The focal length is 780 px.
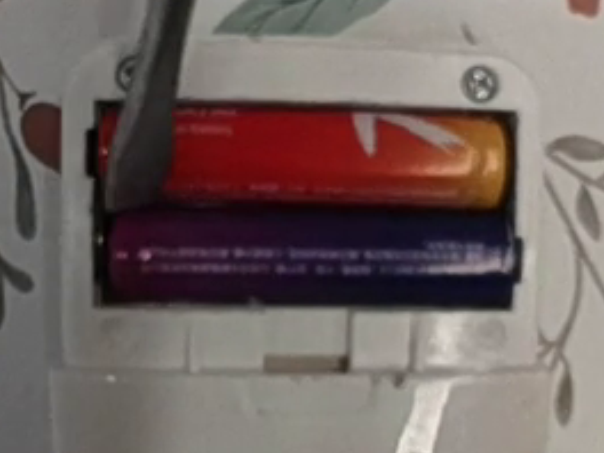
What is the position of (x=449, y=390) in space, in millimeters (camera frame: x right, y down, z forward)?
(15, 17, 79)

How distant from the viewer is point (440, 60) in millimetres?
81

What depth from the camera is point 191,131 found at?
0.258ft

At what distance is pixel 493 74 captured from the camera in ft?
0.267

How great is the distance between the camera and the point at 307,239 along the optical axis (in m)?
0.080

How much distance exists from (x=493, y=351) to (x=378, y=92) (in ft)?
0.099

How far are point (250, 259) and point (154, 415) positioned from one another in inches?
0.74

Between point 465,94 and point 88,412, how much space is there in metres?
0.052

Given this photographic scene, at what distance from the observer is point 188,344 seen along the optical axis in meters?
0.079

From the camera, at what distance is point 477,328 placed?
0.081 meters

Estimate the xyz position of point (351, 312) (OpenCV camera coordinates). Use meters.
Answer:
(0.005, 0.009, 0.081)

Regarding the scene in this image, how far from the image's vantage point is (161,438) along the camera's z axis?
0.253ft

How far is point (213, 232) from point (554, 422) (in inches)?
2.01

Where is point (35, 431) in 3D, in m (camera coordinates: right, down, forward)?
(-0.035, 0.027, 0.095)

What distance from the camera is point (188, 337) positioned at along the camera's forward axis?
7.9cm

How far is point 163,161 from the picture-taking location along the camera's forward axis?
3.08 inches

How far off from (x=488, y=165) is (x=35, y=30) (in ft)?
0.190

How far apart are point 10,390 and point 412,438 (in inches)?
2.05
